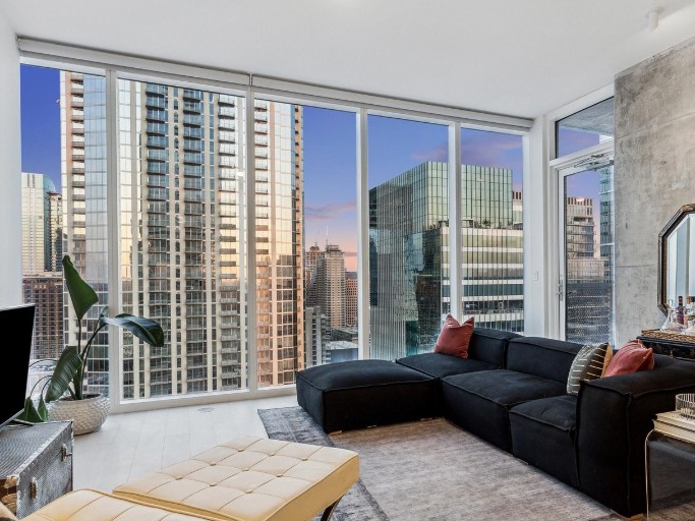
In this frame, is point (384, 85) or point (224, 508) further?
point (384, 85)

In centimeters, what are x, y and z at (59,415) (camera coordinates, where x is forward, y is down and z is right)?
(392, 114, -207)

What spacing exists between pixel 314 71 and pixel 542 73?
212 centimetres

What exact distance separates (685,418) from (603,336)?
3.24 m

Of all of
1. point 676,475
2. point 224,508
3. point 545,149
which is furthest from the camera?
point 545,149

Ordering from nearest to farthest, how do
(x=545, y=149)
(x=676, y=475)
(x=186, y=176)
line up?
1. (x=676, y=475)
2. (x=186, y=176)
3. (x=545, y=149)

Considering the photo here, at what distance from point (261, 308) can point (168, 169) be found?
1.51 meters

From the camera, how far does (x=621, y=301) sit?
4.57m

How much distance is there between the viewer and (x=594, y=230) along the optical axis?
17.2 ft

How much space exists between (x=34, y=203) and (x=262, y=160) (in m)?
1.89

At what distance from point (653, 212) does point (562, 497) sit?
2934 mm

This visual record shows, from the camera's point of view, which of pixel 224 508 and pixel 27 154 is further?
pixel 27 154

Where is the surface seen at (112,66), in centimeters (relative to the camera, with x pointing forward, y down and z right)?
(458, -160, -192)

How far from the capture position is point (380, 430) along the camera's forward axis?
3645mm

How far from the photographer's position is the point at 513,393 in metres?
3.12

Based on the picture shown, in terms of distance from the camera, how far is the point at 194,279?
4.85m

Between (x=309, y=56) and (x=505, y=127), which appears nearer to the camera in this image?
(x=309, y=56)

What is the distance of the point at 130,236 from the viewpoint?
4.69m

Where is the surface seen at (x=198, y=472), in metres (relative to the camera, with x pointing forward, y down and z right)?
(1.89, 0.78, -0.53)

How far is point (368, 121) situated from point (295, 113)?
785 mm

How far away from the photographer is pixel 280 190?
517cm

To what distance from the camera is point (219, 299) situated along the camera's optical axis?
4902mm

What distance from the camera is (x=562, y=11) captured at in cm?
360
